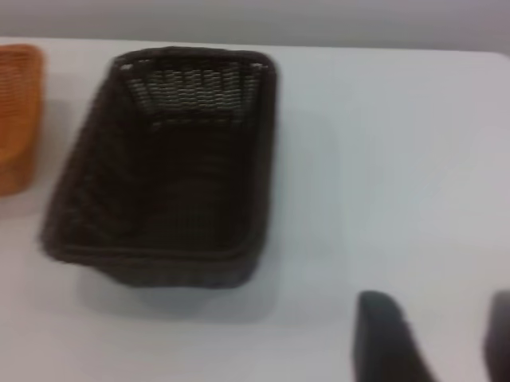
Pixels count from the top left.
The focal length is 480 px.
- Give your best guess for how wide the black basket at pixel <167, 167> is. Give it in inches. Leave out the unit.
= 7.5
